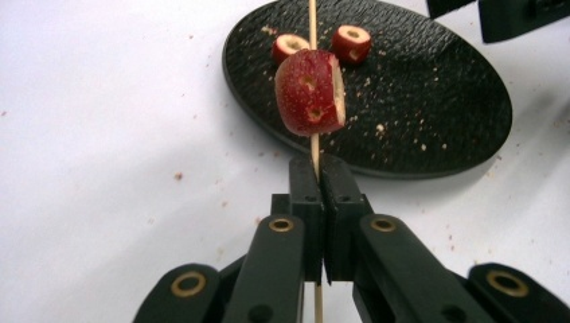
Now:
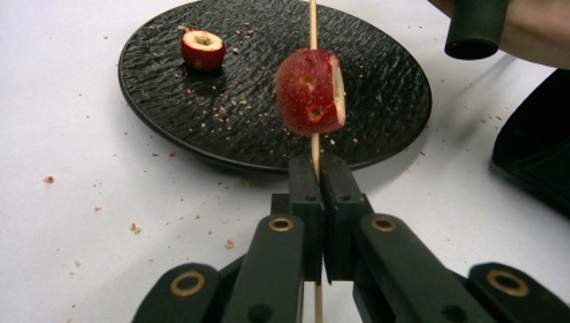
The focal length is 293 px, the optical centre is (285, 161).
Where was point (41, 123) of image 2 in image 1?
[156, 122]
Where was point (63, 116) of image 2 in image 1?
[174, 116]
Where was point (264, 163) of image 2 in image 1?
[372, 168]
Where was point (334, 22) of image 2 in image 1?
[404, 22]
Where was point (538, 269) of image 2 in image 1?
out of view
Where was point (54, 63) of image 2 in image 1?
[153, 64]
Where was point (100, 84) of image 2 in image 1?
[197, 84]
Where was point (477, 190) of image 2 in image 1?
[555, 195]
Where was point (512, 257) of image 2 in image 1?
out of view
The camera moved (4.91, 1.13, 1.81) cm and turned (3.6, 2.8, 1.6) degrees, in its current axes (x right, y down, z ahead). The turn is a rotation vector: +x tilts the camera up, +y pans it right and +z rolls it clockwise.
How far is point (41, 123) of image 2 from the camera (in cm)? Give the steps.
Same point in image 1: (156, 122)
Lens distortion: small
Corrected for the turn = (156, 122) rotated by (-3.6, -2.8, -1.6) degrees = (139, 144)
Disparity in x = 139 - 41 = 98 px
Pixels from centre = 139 - 285 = -146 px
Depth = (focal length * move right - pixels from centre * move ahead) / disparity = (293 * 4.91 - (-146) * 1.81) / 98 = (1438.63 - (-264.26)) / 98 = 1702.89 / 98 = 17.4 cm
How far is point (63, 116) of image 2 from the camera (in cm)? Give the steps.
Same point in image 1: (174, 116)
Lens distortion: small
Corrected for the turn = (174, 116) rotated by (-3.6, -2.8, -1.6) degrees = (157, 137)
Disparity in x = 157 - 63 = 94 px
Pixels from centre = 157 - 285 = -128 px
Depth = (focal length * move right - pixels from centre * move ahead) / disparity = (293 * 4.91 - (-128) * 1.81) / 94 = (1438.63 - (-231.68)) / 94 = 1670.31 / 94 = 17.8 cm
